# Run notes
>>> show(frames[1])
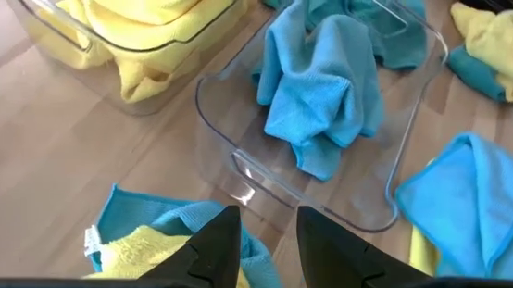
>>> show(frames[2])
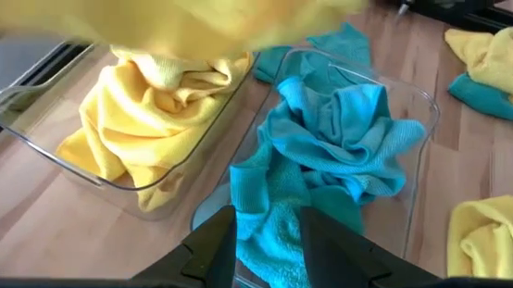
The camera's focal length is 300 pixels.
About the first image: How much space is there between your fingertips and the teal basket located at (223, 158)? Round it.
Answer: Approximately 20 centimetres.
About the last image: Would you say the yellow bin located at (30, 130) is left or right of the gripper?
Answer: Left.
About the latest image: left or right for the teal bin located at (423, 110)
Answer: Right.
